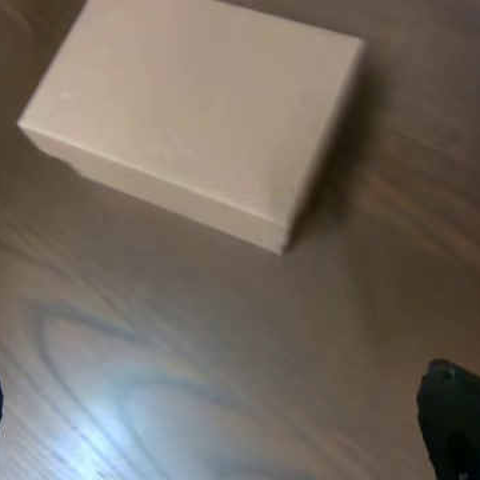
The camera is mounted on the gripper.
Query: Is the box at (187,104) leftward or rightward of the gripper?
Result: left
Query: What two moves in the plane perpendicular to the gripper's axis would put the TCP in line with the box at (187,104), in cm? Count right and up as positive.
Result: -1, 3
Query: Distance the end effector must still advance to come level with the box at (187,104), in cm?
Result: 21
